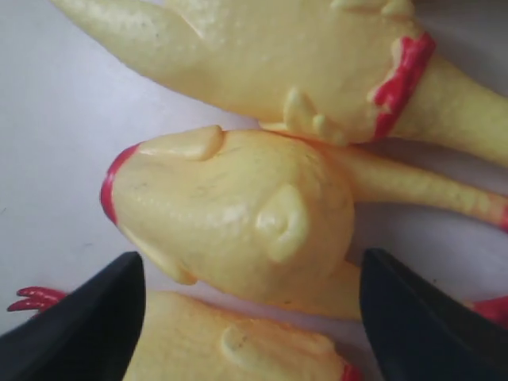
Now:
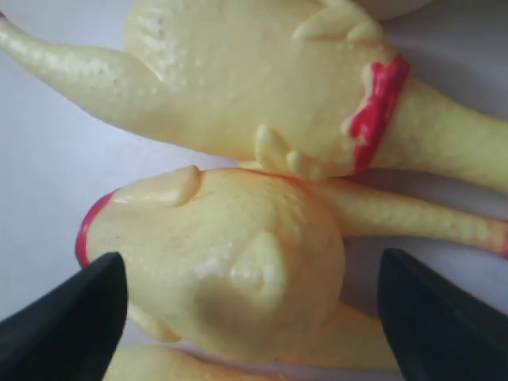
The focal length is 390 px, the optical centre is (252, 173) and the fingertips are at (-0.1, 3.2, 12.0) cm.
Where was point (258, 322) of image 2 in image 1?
[278, 263]
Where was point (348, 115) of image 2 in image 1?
[376, 84]
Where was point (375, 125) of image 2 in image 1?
[400, 95]
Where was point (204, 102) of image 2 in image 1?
[239, 62]
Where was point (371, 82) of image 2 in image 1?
[400, 55]
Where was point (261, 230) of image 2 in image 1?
[286, 183]
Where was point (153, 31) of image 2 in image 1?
out of view
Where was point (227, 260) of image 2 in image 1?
[254, 206]
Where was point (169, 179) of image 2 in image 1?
[194, 136]
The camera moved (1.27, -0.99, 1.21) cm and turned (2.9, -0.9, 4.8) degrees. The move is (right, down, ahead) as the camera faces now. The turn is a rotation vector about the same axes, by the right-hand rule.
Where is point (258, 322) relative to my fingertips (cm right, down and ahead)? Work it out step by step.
In image 1: (278, 263)
Lens distortion: small
Without the rotation = (278, 263) rotated by (-2.9, 0.9, -4.8) degrees = (293, 281)
Parallax in y = 281 − 322 = -41 px
Pixels from centre = 281 − 173 = 108 px
Depth = (focal length × move down − pixels from centre × move ahead) / parallax = (390 × (-0.99) − 108 × 1.21) / (-41) = (-386.1 − 130.68) / (-41) = -516.78 / (-41) = 12.6 cm
Right of the camera = (x − centre x) × depth / focal length = (258 − 252) × 12.6 / 390 = 0.2 cm
Down from the camera = (y − centre y) × depth / focal length = (322 − 173) × 12.6 / 390 = 4.8 cm
Offset = (right, down, depth) − fingertips = (0.2, 4.8, 12.6) − (-0.1, 3.2, 12.0) = (0.3, 1.6, 0.6) cm
Between the fingers? maybe
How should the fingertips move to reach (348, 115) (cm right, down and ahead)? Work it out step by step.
In image 1: (376, 84)
Lens distortion: small
Without the rotation = (376, 84) rotated by (-2.9, 0.9, -4.8) degrees = (374, 94)
Parallax in x = 374 − 348 = 26 px
Pixels from centre = 374 − 252 = 122 px
Depth = (focal length × move right − pixels from centre × move ahead) / parallax = (390 × 1.27 − 122 × 1.21) / 26 = (495.3 − 147.62) / 26 = 347.68 / 26 = 13.4 cm
Right of the camera = (x − centre x) × depth / focal length = (348 − 252) × 13.4 / 390 = 3.3 cm
Down from the camera = (y − centre y) × depth / focal length = (115 − 173) × 13.4 / 390 = -2.0 cm
Offset = (right, down, depth) − fingertips = (3.3, -2.0, 13.4) − (-0.1, 3.2, 12.0) = (3.4, -5.2, 1.4) cm
Between the fingers? no
